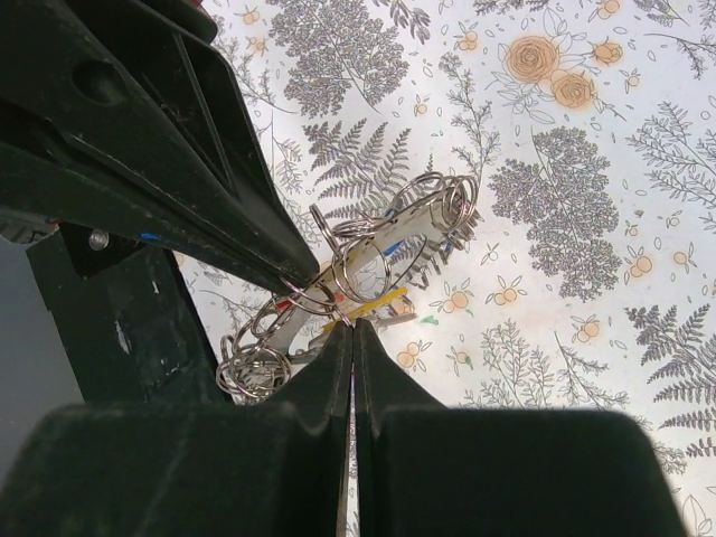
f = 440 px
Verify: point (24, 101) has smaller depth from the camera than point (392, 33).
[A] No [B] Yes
[B]
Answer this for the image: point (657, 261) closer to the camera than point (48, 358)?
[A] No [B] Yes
[B]
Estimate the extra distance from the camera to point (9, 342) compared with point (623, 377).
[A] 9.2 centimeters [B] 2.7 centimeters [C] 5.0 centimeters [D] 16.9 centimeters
[A]
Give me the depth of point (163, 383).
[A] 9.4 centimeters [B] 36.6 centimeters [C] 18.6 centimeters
[B]
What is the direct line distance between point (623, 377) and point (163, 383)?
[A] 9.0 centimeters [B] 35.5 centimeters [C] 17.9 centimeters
[B]
